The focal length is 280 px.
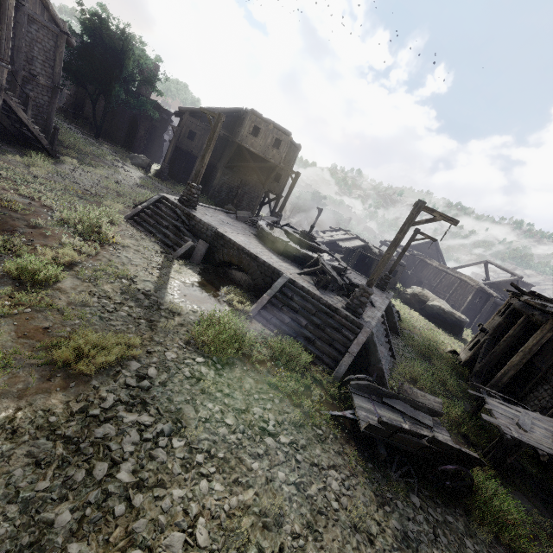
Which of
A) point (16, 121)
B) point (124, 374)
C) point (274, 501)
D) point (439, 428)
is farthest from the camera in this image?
point (16, 121)

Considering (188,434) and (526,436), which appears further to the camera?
(526,436)

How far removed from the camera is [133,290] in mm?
8039

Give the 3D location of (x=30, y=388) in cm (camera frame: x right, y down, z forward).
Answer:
(-392, 178, 441)

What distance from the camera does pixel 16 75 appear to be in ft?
48.6

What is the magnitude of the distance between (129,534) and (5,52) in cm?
1869

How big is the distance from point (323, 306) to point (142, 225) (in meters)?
9.16

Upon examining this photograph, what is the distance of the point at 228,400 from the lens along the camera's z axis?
608 cm

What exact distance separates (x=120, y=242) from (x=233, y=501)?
372 inches

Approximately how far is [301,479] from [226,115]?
33771mm

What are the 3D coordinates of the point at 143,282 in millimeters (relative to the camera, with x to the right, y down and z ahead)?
(-4227, 207, 8812)

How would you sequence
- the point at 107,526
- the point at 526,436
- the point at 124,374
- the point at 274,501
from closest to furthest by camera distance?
the point at 107,526, the point at 274,501, the point at 124,374, the point at 526,436

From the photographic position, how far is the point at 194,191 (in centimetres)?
1416

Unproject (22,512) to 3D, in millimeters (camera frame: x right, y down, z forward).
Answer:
(-2912, 2704, 3164)

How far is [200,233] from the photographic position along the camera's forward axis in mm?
13078

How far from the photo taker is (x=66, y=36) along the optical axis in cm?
1642

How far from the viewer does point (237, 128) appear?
27.2 metres

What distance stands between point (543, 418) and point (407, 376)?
4471mm

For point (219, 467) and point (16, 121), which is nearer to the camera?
point (219, 467)

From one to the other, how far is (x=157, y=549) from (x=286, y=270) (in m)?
9.69

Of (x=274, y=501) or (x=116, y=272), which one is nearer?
(x=274, y=501)

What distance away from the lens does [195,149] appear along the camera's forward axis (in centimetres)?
2916

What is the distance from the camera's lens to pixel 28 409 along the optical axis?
4.13 metres
